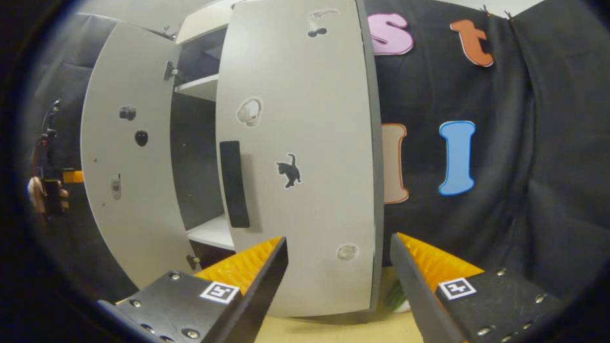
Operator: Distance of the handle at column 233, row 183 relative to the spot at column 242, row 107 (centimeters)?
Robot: Close to 16 cm.
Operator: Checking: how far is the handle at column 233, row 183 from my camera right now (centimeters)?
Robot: I'd estimate 35 cm.
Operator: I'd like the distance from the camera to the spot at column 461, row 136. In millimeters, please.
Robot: About 609 mm from the camera.
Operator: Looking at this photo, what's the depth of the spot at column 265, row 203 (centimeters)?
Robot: It's 39 cm away.
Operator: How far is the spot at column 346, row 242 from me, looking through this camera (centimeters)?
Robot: It's 39 cm away.
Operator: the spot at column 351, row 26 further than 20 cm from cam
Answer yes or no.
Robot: yes
